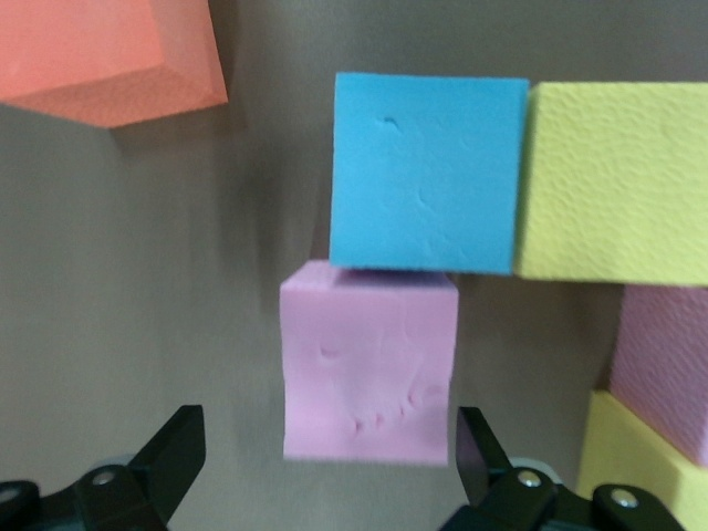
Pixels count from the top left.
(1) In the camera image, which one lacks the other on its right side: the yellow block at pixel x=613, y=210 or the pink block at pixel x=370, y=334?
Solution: The yellow block.
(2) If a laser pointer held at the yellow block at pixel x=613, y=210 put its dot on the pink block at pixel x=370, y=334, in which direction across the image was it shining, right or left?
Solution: Left.
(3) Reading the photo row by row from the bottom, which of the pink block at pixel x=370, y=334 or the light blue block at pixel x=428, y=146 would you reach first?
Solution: The pink block.
